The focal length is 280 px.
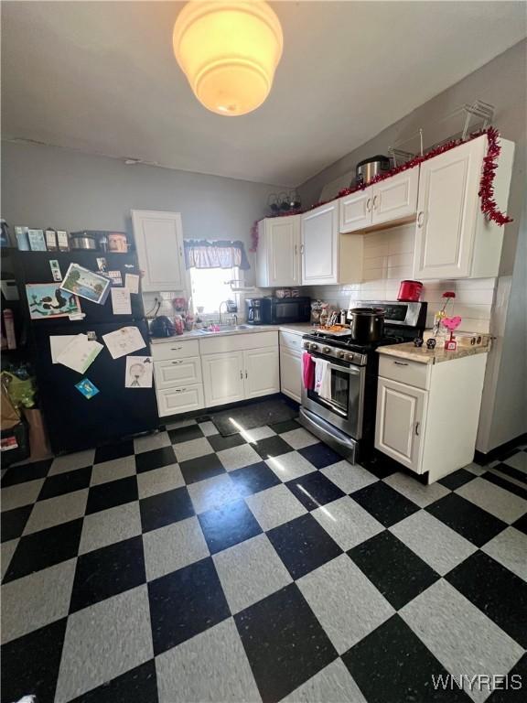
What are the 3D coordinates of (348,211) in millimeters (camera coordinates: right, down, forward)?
(784, -1293, 2566)

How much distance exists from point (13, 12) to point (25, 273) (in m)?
1.40

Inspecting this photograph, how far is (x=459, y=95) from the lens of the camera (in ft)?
6.37

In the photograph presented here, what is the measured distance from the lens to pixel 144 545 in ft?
4.96

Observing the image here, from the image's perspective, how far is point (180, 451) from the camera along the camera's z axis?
7.87 ft

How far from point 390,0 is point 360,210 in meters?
1.20

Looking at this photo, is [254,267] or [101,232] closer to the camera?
[101,232]

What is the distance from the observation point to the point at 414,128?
2.25m

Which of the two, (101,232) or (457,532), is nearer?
(457,532)

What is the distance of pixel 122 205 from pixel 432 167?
283 cm

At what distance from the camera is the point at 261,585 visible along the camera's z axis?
1.29 metres

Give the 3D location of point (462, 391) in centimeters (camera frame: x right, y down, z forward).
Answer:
(137, 27, 191)

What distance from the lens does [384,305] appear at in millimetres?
2455

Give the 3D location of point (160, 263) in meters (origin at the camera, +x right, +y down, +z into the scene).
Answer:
(-1.07, -0.92, 2.87)

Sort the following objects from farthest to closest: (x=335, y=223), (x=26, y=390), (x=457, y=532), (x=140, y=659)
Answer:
(x=335, y=223) > (x=26, y=390) > (x=457, y=532) > (x=140, y=659)

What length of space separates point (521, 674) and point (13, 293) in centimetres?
383

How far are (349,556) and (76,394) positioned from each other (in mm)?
2319

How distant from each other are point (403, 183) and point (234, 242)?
6.62 ft

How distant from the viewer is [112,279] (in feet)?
7.61

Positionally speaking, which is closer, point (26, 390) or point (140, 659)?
point (140, 659)

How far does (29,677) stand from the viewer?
1.00m

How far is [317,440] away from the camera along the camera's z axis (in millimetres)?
2490

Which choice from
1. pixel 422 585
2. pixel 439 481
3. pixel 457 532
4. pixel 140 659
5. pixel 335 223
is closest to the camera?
pixel 140 659
